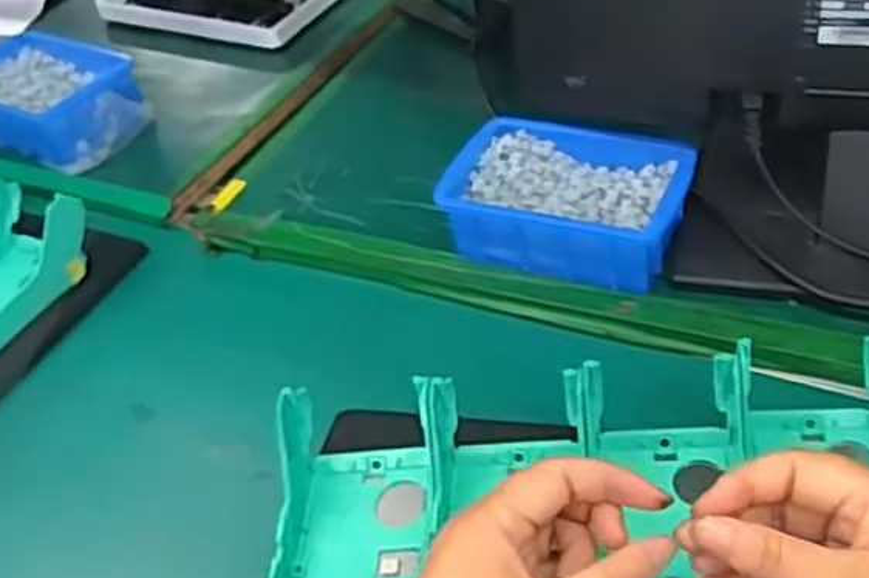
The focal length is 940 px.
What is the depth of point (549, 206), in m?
0.577
